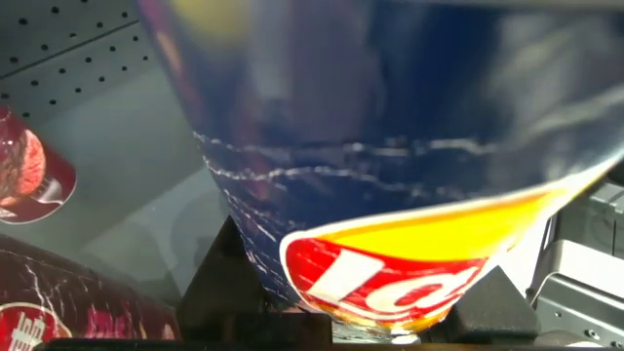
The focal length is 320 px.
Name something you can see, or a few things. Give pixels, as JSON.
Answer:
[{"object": "can", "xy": [391, 146]}]

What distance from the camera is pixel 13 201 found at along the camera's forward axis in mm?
208

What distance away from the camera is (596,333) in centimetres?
37.8

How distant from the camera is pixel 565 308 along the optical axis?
390mm

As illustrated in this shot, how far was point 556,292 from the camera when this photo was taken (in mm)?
394
